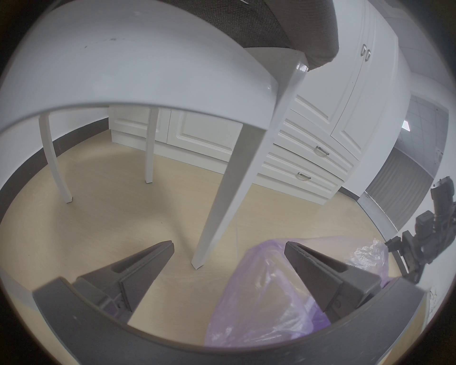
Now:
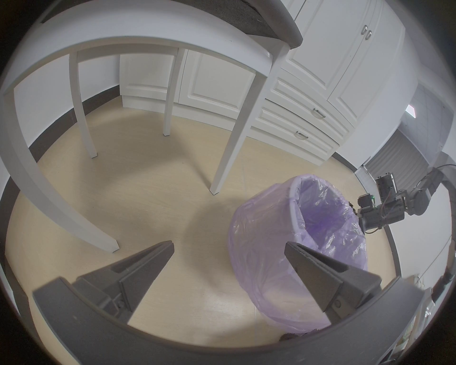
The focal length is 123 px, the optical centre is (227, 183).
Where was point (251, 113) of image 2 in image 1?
[237, 195]
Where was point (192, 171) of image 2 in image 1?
[172, 234]
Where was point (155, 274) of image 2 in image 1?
on the gripper
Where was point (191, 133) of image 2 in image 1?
[178, 180]
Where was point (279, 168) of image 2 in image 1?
[280, 219]
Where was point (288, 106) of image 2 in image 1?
[288, 146]
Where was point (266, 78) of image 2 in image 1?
[265, 131]
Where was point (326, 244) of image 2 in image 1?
hidden
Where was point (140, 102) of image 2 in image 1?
[129, 139]
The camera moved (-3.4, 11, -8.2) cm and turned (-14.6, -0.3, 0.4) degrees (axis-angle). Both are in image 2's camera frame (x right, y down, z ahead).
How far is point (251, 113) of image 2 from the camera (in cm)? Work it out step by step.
Same point in image 1: (237, 195)
Lens distortion: too large to triangulate
Estimated depth ≈ 21.0 cm
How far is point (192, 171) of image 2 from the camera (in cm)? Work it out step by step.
Same point in image 1: (172, 234)
Lens distortion: too large to triangulate
Estimated depth ≈ 44.3 cm
